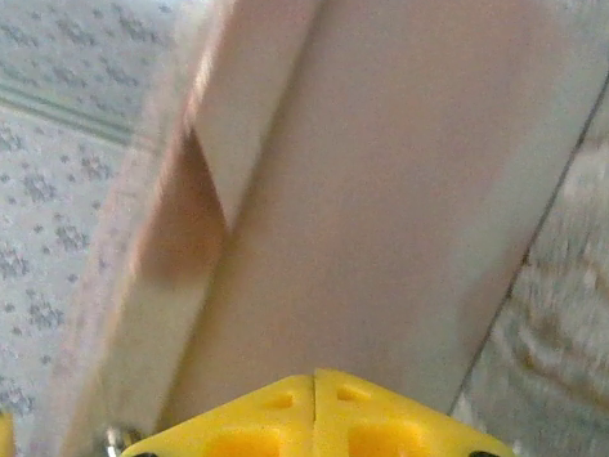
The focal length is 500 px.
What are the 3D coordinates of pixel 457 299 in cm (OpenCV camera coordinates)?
(3.6, 1.7, 11.8)

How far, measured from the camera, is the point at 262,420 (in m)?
0.074

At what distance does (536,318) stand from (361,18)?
7.5cm

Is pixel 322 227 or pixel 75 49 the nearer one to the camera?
pixel 322 227

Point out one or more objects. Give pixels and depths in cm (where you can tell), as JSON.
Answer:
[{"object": "key", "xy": [119, 440]}, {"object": "pink box", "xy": [383, 157], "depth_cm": 10.2}]

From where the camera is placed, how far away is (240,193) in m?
0.094

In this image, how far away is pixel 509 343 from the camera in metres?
0.117

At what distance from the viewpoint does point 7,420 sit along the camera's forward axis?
0.130m

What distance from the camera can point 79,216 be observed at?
2.492ft

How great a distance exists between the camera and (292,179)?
0.098 metres

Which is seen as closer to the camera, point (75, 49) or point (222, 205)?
point (222, 205)

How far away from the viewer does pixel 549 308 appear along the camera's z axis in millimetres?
110

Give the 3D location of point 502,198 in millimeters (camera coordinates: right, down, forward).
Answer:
(45, -7, 113)

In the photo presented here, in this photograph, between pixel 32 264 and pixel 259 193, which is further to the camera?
pixel 32 264

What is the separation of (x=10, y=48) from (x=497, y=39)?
0.729 m

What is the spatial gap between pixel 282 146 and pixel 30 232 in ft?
2.431

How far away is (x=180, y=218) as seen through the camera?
0.300 feet

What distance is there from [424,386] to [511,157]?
5.8 centimetres
